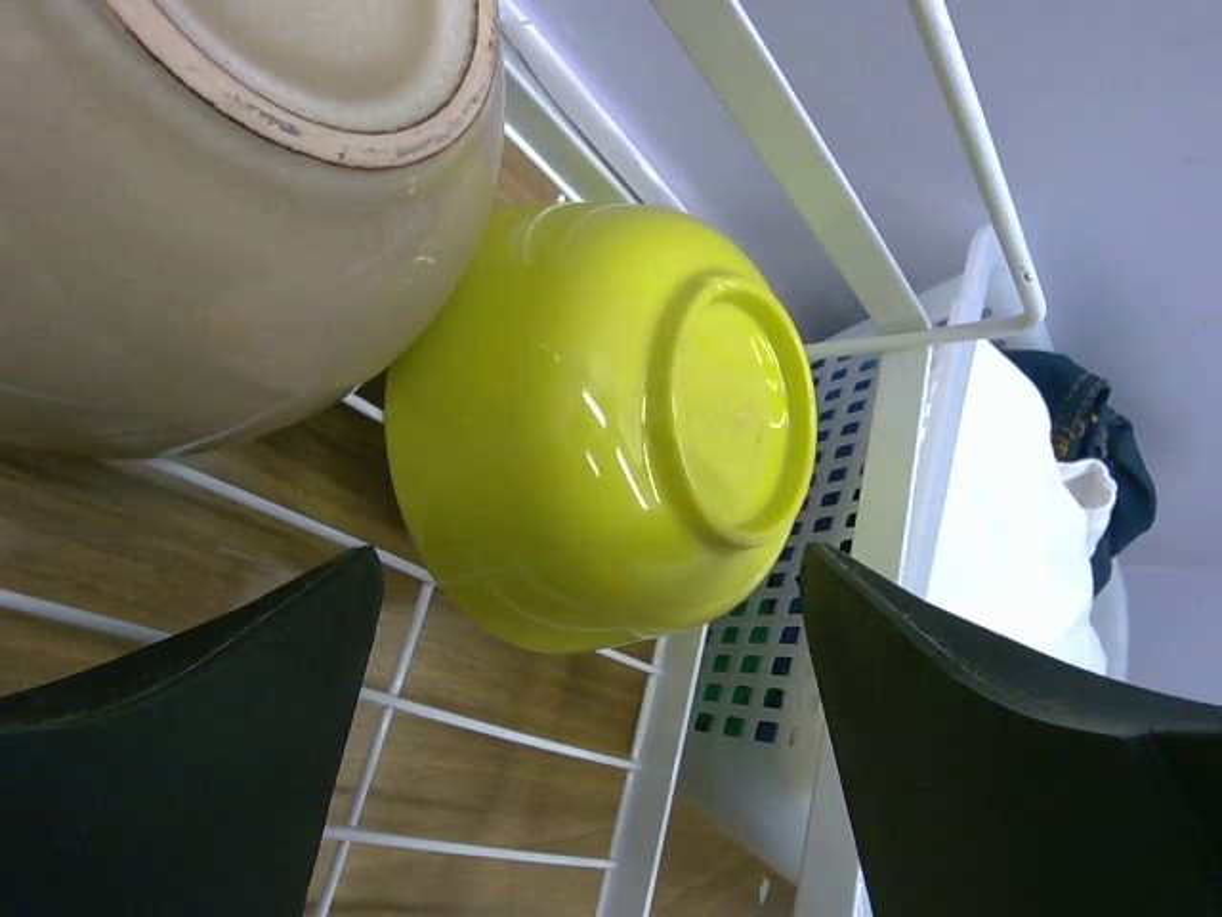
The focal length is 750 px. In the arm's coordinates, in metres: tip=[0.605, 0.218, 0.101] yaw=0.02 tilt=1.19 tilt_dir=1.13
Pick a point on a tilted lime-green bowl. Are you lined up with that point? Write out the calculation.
Tilted lime-green bowl: pixel (611, 421)
Going straight down, the gripper lands at: (585, 561)
Offset right in the image ≈ -0.006 m (as if seen from straight overhead; perspective puts the point's pixel right of the landing spot)
Offset up in the image ≈ 0.026 m
Image right, in the arm's axes = (cos(yaw), sin(yaw)) = (cos(0.02), sin(0.02)) = (1.000, 0.020)
Image up, in the arm's axes = (-sin(yaw), cos(yaw)) = (-0.020, 1.000)
Move = offset right × image right + offset up × image up = -0.006 × (1.000, 0.020) + 0.026 × (-0.020, 1.000) = (-0.007, 0.026) m
New position = tip + move = (0.605, 0.218) + (-0.007, 0.026) = (0.598, 0.244) m
Distance to move = √((-0.007)² + 0.026²) = 0.027 m
Lined up (within 0.02 m)? 0.027 ≥ 0.02, so no
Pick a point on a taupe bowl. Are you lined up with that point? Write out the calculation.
Taupe bowl: pixel (230, 211)
Going straight down, the gripper lands at: (585, 561)
Offset right in the image ≈ -0.076 m
Offset up in the image ≈ 0.042 m
Image right, in the arm's axes = (cos(yaw), sin(yaw)) = (cos(0.02), sin(0.02)) = (1.000, 0.020)
Image up, in the arm's axes = (-sin(yaw), cos(yaw)) = (-0.020, 1.000)
Move = offset right × image right + offset up × image up = -0.076 × (1.000, 0.020) + 0.042 × (-0.020, 1.000) = (-0.077, 0.040) m
New position = tip + move = (0.605, 0.218) + (-0.077, 0.040) = (0.528, 0.258) m
Distance to move = √((-0.077)² + 0.040²) = 0.087 m
Lined up (within 0.02 m)? 0.087 ≥ 0.02, so no
